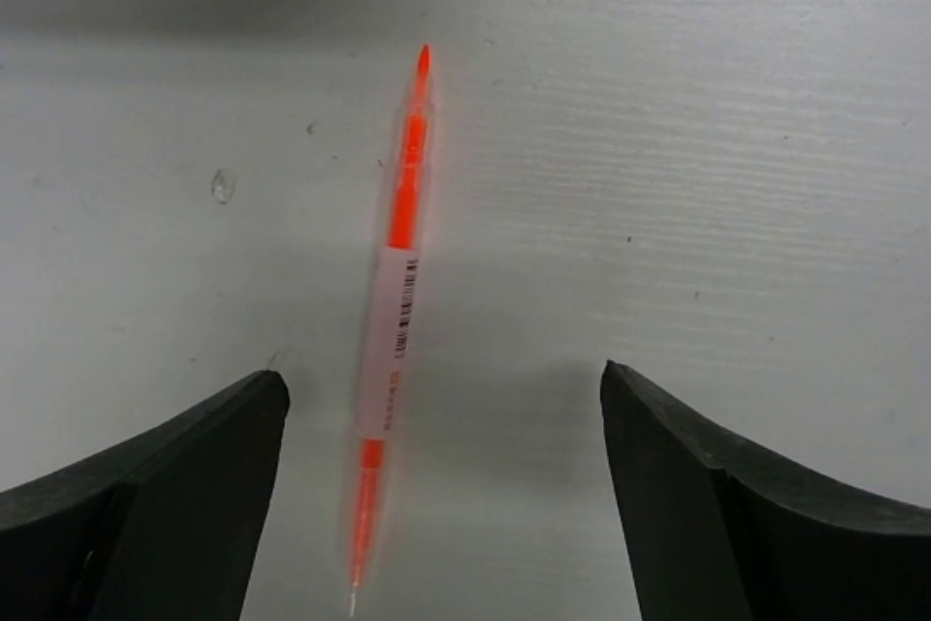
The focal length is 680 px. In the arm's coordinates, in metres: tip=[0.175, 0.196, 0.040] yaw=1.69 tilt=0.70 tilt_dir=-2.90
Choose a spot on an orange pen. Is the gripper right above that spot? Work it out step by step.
Orange pen: at (396, 268)
Where the gripper would land: (454, 357)
Offset right in the image ≈ -0.013 m
Offset up in the image ≈ 0.023 m
Image right, in the arm's axes = (cos(yaw), sin(yaw)) = (cos(1.69), sin(1.69)) = (-0.119, 0.993)
Image up, in the arm's axes = (-sin(yaw), cos(yaw)) = (-0.993, -0.119)
Move = offset right × image right + offset up × image up = -0.013 × (-0.119, 0.993) + 0.023 × (-0.993, -0.119) = (-0.021, -0.016) m
Goal = tip + move = (0.175, 0.196) + (-0.021, -0.016) = (0.154, 0.180) m
Distance to move = √((-0.021)² + (-0.016)²) = 0.026 m
Lined up (within 0.02 m)? 0.026 ≥ 0.02, so no
